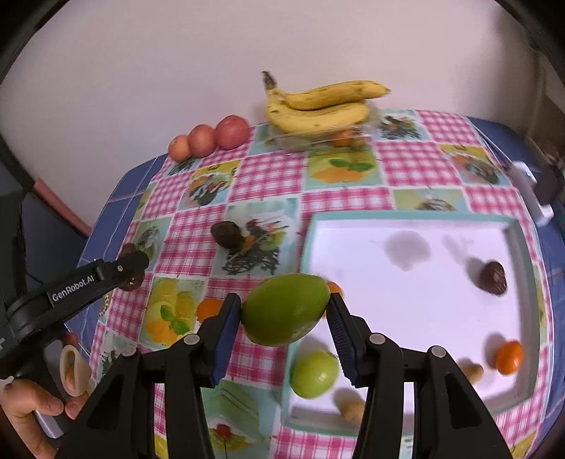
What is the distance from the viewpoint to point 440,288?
185 mm

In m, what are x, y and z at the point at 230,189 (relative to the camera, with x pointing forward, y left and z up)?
(0.356, 0.088, 0.092)

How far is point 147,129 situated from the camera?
1.603ft

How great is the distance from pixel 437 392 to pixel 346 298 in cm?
17.5

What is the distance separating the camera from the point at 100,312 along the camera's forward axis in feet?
1.060

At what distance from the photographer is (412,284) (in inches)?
7.80

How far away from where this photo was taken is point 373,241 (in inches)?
9.33

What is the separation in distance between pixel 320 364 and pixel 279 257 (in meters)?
0.141

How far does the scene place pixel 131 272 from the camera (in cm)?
15.3

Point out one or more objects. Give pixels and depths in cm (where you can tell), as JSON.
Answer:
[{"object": "green fruit", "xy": [314, 374], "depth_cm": 15.7}, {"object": "green mango", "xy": [284, 309], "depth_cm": 10.1}, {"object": "dark avocado", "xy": [493, 277]}, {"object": "white tray", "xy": [399, 226], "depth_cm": 23.1}, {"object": "orange", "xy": [208, 309], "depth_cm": 22.9}]

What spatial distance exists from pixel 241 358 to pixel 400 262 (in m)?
0.207

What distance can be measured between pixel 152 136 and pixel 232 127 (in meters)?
0.322

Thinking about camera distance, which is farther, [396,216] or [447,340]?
[396,216]

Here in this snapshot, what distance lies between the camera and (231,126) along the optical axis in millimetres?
393

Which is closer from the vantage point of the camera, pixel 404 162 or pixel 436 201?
pixel 436 201

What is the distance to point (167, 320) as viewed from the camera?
269 millimetres

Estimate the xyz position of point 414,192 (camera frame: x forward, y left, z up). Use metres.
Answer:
(0.245, -0.178, 0.067)

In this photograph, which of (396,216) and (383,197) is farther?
(383,197)
